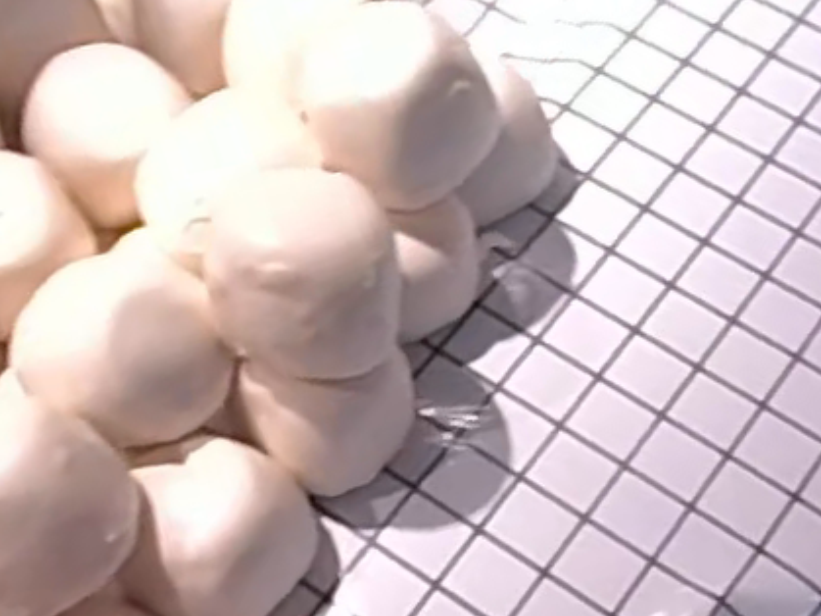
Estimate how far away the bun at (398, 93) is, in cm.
54.8
